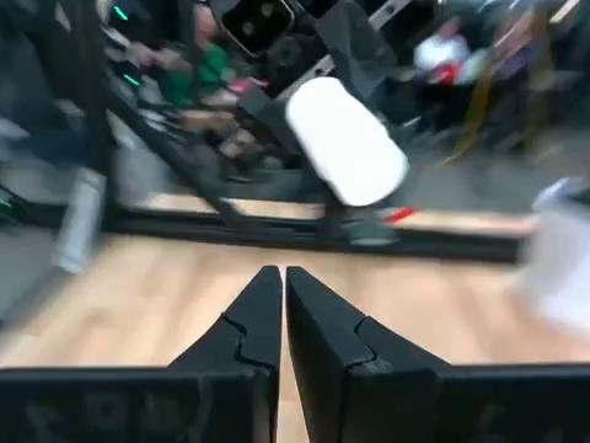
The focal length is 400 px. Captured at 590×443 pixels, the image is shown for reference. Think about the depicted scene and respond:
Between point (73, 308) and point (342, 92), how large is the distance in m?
0.419

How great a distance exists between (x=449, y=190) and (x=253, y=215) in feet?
8.537

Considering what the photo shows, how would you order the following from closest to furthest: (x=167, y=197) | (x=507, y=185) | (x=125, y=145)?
(x=125, y=145) < (x=167, y=197) < (x=507, y=185)

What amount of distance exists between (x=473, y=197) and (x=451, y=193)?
0.468 ft

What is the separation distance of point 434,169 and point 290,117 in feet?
11.159

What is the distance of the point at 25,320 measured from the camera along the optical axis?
17.01 inches

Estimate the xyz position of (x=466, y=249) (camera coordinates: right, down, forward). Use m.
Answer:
(0.250, 0.040, 0.615)

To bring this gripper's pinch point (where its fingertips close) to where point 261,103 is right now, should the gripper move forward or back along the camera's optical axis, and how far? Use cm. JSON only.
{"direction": "forward", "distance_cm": 16.3}

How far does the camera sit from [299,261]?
58.8 cm

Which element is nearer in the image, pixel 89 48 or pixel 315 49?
pixel 315 49

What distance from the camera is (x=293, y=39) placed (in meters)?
0.283

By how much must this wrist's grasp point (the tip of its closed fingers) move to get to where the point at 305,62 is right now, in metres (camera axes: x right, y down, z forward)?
(0.008, -0.131, 0.176)

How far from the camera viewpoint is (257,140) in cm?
30.5

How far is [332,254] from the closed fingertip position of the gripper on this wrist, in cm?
51.0

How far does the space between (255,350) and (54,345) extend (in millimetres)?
437

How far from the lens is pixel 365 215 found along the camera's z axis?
0.647m

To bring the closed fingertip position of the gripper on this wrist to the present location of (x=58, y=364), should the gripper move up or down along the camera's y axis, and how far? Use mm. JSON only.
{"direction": "down", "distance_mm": 127}

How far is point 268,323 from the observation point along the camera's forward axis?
0.237 feet

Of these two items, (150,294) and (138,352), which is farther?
(150,294)

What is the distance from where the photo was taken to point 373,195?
0.683ft

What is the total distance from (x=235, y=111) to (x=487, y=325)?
0.382 metres

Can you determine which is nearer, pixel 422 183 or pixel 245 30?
pixel 245 30

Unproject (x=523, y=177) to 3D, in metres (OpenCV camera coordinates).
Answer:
(1.746, -0.338, 3.248)

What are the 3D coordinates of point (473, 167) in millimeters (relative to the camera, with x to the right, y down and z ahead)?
(1467, -444, 3452)

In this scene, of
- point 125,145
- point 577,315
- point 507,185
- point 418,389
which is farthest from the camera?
point 507,185

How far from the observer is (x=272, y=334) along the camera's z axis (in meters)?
0.069

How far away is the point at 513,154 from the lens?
3637mm
